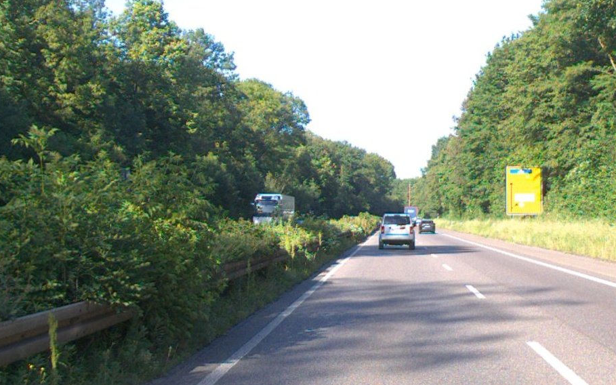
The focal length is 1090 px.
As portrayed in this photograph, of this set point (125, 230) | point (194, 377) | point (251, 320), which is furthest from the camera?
point (251, 320)

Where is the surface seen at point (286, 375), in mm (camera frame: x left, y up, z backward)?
(206, -1704, -10779)

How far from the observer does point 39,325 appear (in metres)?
8.60

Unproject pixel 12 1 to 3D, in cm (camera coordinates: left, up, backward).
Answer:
(1862, 1153, -7215)

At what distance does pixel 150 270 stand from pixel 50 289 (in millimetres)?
1664

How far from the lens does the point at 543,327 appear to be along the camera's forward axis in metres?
15.6

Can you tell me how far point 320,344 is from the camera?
13.5 meters

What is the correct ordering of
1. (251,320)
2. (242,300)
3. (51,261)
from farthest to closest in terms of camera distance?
(242,300) → (251,320) → (51,261)

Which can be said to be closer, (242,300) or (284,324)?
(284,324)

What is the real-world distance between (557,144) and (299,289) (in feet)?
188

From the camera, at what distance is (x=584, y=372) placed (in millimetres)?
10879

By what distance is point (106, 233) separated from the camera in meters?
10.3

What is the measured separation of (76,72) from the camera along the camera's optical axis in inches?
3208

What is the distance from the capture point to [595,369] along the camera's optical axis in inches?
440

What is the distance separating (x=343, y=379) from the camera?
10.5m

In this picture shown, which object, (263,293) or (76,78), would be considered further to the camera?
(76,78)

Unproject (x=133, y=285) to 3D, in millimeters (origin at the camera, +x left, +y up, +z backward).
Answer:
(1616, -827, -10468)

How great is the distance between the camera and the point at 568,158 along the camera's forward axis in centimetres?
7675

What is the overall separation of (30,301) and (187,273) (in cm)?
330

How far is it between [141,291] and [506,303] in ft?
35.5

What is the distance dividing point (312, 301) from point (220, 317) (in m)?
5.06

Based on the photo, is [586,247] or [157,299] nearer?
[157,299]

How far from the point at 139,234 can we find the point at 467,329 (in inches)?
223
